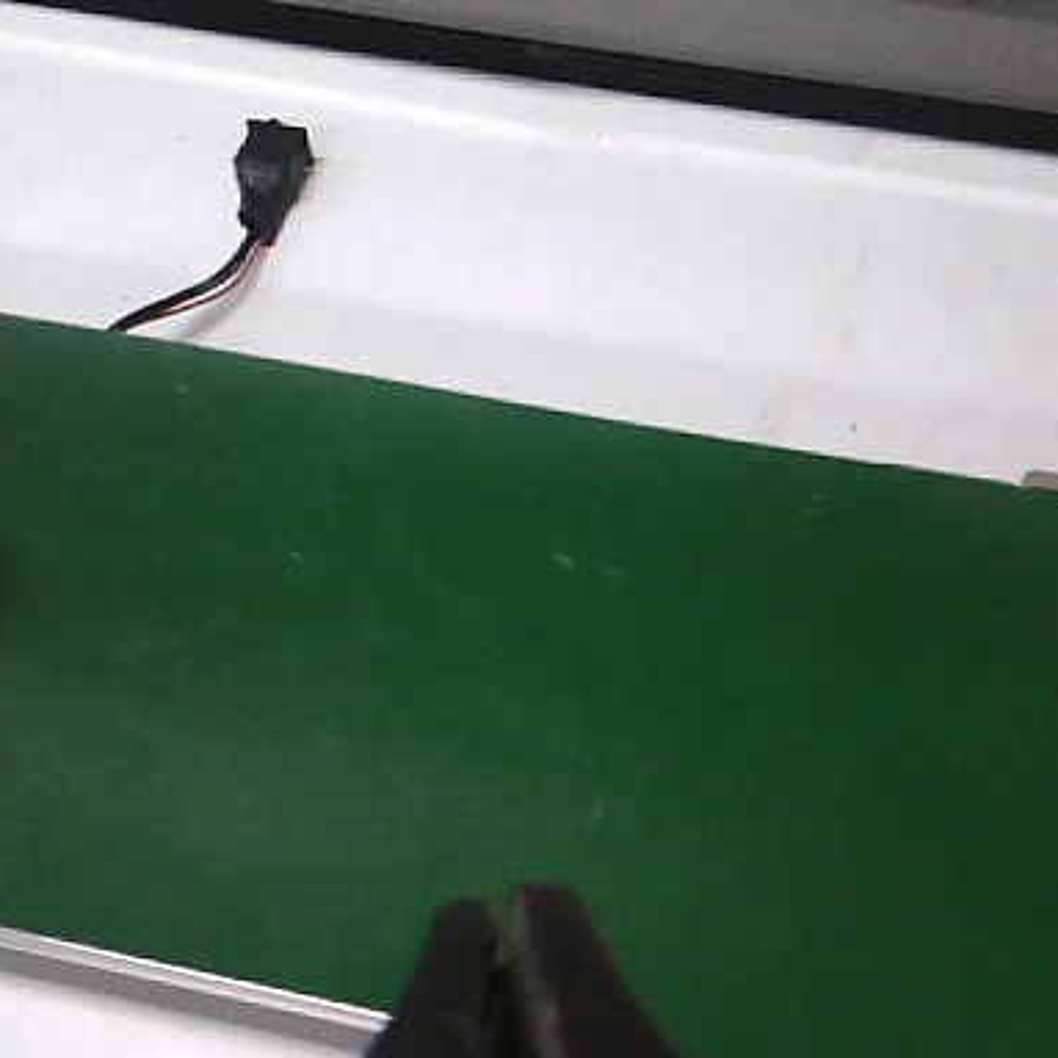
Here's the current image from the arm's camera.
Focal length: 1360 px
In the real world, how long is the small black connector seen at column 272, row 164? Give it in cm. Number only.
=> 3.9
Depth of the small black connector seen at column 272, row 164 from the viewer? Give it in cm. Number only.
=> 43.8
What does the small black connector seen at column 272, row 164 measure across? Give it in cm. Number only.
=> 2.1
